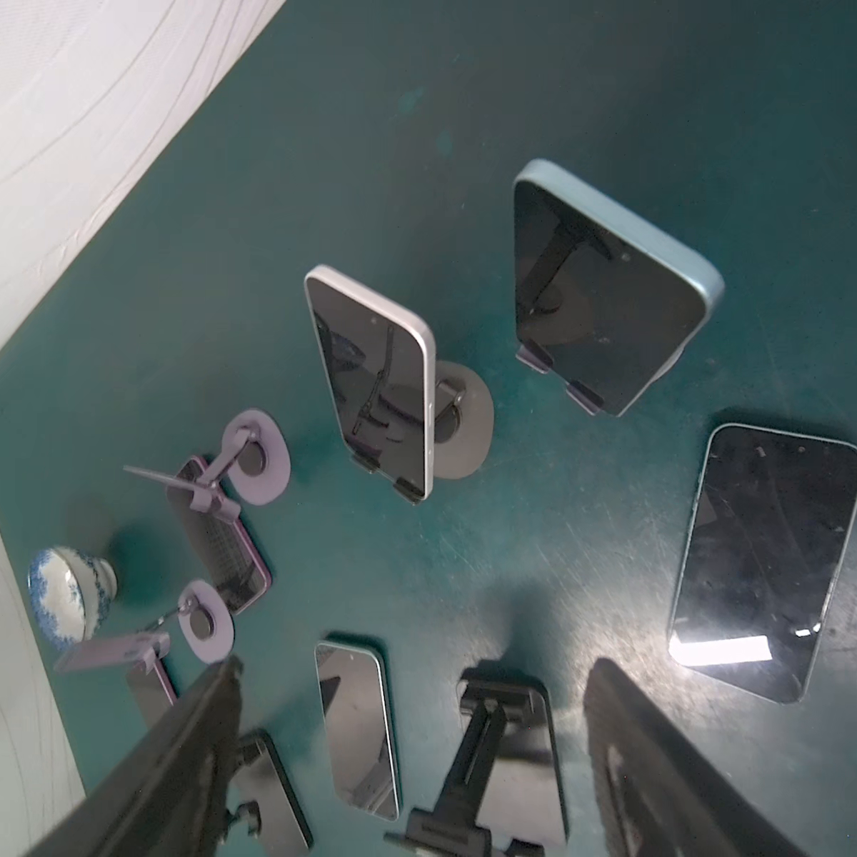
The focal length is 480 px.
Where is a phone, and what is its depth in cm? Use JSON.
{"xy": [780, 486], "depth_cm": 27.1}
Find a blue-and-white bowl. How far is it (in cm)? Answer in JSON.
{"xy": [71, 578], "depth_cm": 54.6}
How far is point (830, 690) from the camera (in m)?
0.272
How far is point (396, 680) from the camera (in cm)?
41.6
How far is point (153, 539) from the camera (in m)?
0.563
